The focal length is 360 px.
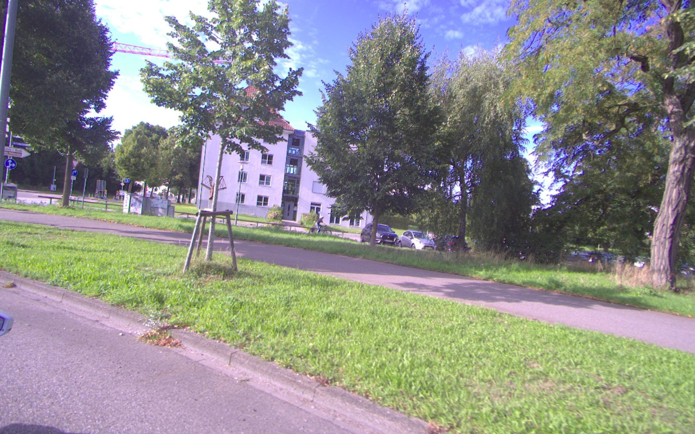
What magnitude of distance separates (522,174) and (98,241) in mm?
17583

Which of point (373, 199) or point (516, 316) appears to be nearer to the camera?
point (516, 316)

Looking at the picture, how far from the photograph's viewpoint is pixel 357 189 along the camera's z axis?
13.8 metres

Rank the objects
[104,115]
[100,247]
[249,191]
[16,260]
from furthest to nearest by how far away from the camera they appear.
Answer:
[249,191] > [104,115] > [100,247] > [16,260]

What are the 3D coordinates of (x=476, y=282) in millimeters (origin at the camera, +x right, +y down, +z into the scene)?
(3574, 1513, 10057)

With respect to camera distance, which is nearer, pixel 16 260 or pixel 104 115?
pixel 16 260

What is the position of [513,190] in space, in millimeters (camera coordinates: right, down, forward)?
(8630, -1812, 18777)

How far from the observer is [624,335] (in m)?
6.17

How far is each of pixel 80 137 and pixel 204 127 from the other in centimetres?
1957

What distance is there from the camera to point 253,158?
4699cm

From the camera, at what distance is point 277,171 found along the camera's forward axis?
1880 inches

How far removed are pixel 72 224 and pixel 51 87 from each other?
21.8 feet

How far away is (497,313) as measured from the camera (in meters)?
6.52

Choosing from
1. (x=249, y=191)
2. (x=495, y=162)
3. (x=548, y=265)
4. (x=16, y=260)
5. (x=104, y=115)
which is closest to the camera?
(x=16, y=260)

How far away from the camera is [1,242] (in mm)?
7935

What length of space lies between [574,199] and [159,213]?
82.2 feet

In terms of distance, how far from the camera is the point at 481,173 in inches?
622

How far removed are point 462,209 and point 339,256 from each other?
9.81m

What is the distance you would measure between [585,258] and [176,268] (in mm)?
17591

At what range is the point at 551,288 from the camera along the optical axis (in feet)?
32.6

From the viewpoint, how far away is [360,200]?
1490cm

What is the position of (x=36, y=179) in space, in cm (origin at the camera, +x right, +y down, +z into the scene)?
(-5324, -767, 6084)

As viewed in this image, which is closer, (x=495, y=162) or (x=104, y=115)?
(x=495, y=162)
